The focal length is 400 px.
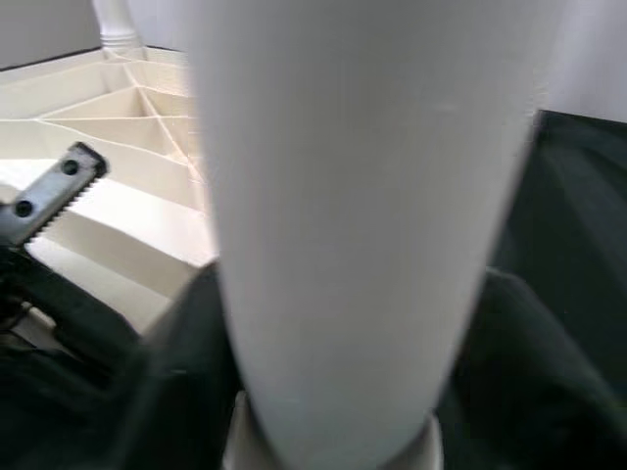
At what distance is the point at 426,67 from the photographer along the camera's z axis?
1.59 inches

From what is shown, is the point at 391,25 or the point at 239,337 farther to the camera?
the point at 239,337

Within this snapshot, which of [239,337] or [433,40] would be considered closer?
[433,40]

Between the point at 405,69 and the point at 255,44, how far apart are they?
17 millimetres

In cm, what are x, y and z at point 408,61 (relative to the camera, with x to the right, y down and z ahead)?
(1.0, -1.7, 4.0)

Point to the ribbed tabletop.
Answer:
(128, 117)

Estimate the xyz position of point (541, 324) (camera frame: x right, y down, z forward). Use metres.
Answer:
(0.036, 0.015, 0.063)

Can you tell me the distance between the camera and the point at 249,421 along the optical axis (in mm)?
65

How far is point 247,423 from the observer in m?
0.065

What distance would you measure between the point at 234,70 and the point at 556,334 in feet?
0.201

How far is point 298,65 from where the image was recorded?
43 millimetres

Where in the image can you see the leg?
(362, 196)

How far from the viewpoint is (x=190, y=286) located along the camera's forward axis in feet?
0.216

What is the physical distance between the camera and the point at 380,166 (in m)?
0.045

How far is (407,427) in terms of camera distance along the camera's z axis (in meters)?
0.062

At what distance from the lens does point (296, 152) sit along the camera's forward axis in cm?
4.8

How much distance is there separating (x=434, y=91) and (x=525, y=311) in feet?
0.139
